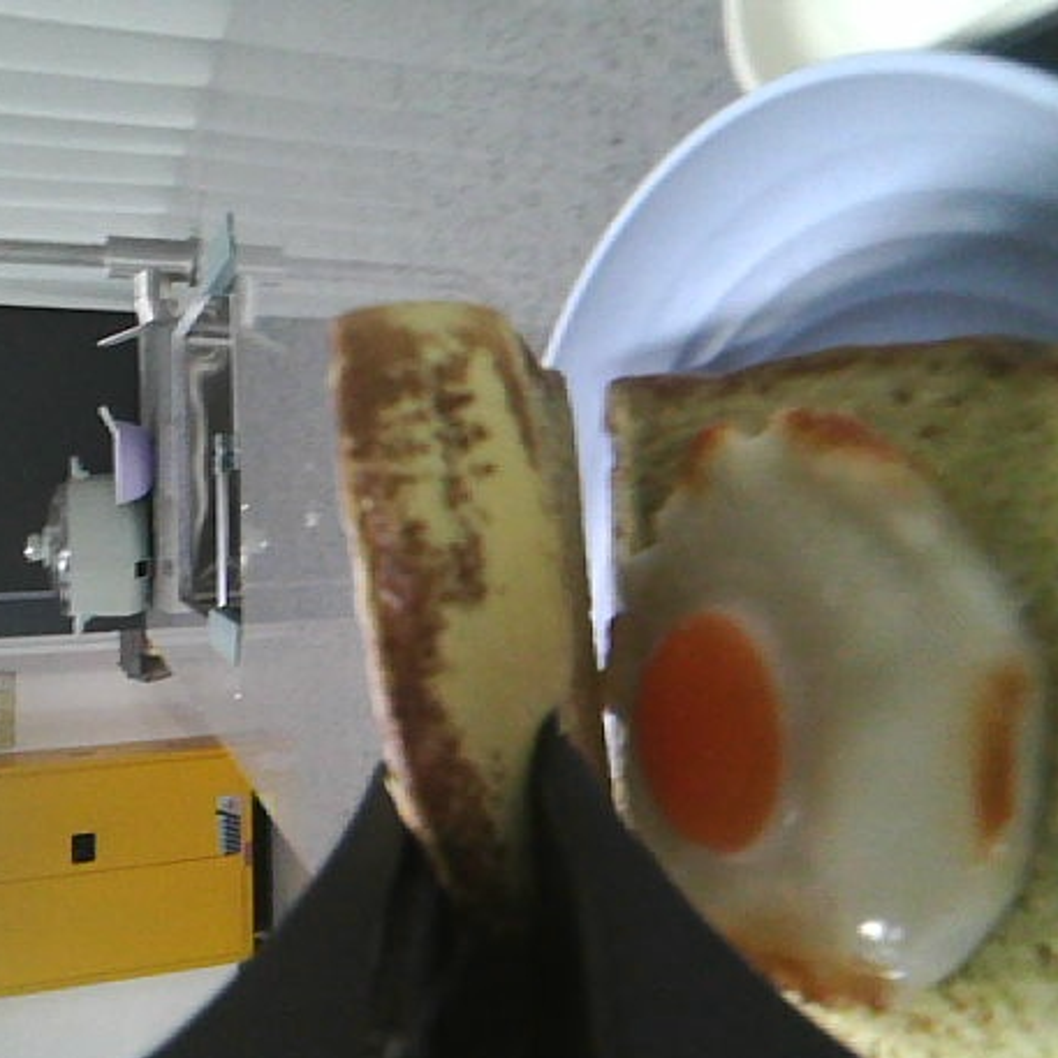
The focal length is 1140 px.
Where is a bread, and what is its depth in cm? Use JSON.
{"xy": [459, 496], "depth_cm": 10.1}
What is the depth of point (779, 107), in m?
0.170
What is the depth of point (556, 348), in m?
0.246
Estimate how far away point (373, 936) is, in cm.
8.0
